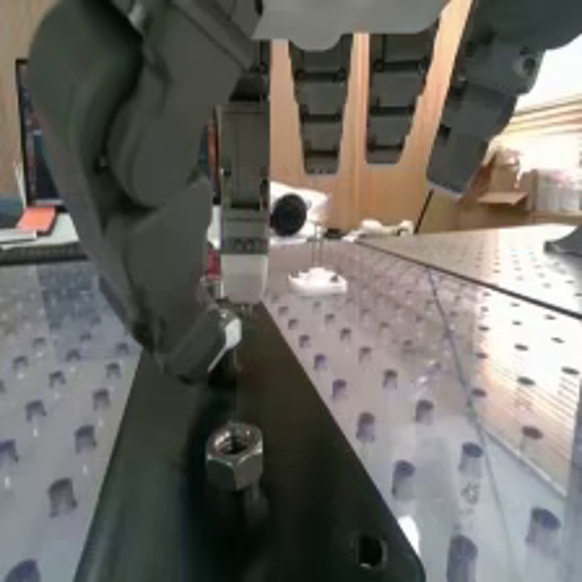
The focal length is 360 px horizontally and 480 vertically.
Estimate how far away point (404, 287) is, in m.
0.286
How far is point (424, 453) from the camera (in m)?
0.113
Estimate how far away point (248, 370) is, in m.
0.148
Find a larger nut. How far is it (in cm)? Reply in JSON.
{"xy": [232, 455], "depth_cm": 7.9}
